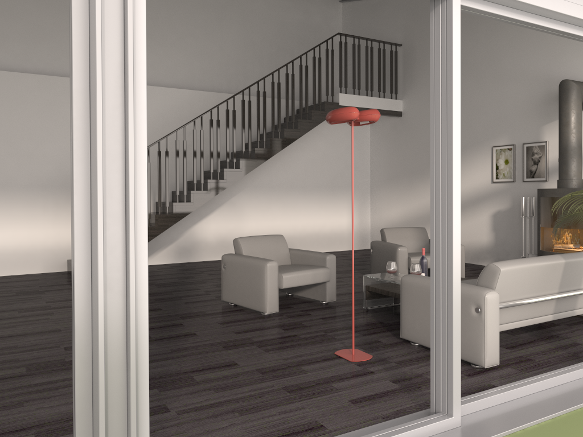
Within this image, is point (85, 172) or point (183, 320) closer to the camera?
point (85, 172)

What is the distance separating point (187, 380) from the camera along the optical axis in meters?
3.22

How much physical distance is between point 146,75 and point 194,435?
1759mm

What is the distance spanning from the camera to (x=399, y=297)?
4708mm

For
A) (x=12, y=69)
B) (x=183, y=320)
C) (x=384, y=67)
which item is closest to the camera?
(x=183, y=320)

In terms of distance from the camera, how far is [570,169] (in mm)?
6311

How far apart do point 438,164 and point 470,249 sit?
6397 mm

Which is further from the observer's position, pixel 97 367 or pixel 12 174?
pixel 12 174

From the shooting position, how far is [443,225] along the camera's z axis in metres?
2.54

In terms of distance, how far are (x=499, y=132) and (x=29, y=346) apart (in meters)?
7.01

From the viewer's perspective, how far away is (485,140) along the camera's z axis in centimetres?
817

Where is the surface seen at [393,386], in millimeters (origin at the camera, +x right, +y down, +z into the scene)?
(624, 1153, 3099)

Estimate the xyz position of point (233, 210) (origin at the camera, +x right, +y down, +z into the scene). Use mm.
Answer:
(-1053, 216, 9195)

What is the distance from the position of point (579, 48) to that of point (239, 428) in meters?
6.78

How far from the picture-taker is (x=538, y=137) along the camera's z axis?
290 inches

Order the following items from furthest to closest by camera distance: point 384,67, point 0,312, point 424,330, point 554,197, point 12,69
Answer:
point 384,67
point 12,69
point 554,197
point 0,312
point 424,330

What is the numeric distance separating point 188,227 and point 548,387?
21.9 feet

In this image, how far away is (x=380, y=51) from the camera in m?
9.60

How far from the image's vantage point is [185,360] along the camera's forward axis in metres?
3.60

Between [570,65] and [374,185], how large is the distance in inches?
177

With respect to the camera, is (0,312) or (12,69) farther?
(12,69)

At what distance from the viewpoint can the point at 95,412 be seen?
66.4 inches

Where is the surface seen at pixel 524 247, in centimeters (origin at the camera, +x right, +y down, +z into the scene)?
(350, 73, 758)
